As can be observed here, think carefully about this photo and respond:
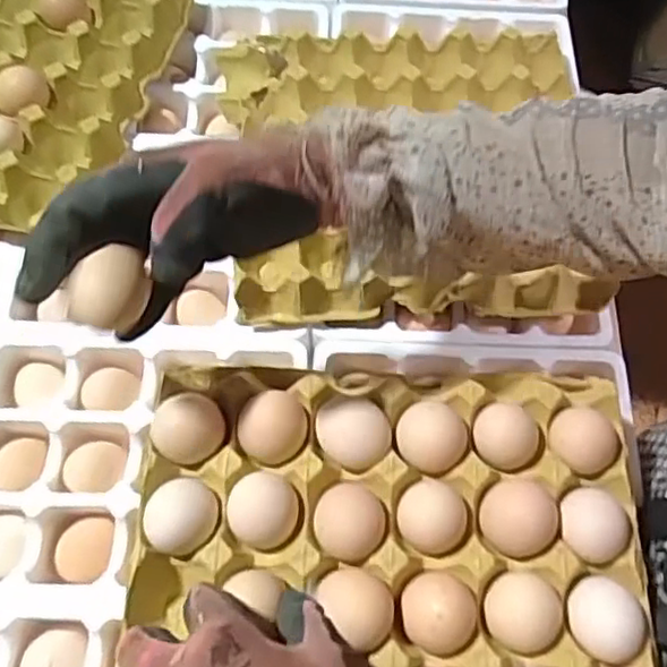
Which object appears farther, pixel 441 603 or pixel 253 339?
pixel 253 339

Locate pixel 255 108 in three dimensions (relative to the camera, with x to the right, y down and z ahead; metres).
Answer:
(-0.068, -0.204, 0.619)

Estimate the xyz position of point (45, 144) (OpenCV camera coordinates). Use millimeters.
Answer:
(-241, -163, 600)

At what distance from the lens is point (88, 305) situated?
0.353m

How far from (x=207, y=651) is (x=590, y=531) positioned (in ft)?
0.725

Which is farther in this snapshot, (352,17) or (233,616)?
(352,17)

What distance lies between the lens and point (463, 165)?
0.345 meters

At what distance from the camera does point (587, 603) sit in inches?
15.78

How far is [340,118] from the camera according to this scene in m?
0.340

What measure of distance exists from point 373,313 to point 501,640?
245mm

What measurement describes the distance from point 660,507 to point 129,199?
1.182 ft

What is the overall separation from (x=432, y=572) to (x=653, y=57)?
168.1 centimetres

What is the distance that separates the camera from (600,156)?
344 millimetres

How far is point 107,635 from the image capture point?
480mm

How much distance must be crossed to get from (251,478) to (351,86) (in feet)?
1.151

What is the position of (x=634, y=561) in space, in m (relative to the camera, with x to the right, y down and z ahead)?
(0.172, 0.127, 0.401)

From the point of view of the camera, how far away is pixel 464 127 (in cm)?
35.0

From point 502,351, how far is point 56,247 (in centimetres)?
34.0

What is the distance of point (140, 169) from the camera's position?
12.87 inches

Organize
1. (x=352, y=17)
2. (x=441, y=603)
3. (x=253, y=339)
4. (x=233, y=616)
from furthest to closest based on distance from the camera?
(x=352, y=17)
(x=253, y=339)
(x=441, y=603)
(x=233, y=616)

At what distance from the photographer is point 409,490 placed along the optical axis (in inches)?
16.67

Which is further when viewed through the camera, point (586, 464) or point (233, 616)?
point (586, 464)

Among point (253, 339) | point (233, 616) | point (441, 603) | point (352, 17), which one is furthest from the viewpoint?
point (352, 17)
